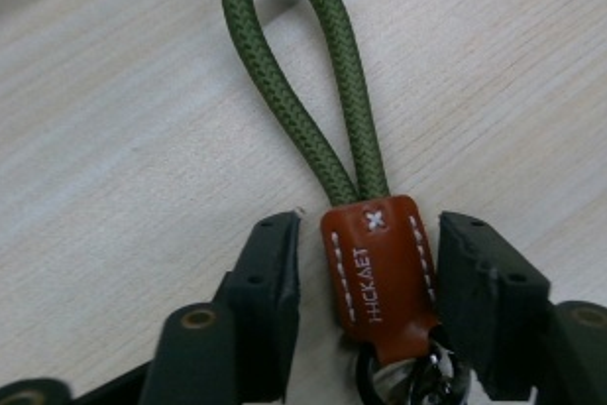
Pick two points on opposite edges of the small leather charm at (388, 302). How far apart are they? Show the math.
Real span: about 4.1 cm
Opposite edges: (367, 200), (400, 360)
Span in pixels = sqrt((400 - 367)^2 + (360 - 200)^2) = 163 px
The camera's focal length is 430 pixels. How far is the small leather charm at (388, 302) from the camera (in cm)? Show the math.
Depth = focal length * real span / span in pixels = 430 * 4.1 / 163 = 10.8 cm
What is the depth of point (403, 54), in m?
0.115
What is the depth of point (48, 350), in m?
0.107
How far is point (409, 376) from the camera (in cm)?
11.1
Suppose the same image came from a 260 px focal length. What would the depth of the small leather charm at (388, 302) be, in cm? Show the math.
Depth = focal length * real span / span in pixels = 260 * 4.1 / 163 = 6.5 cm
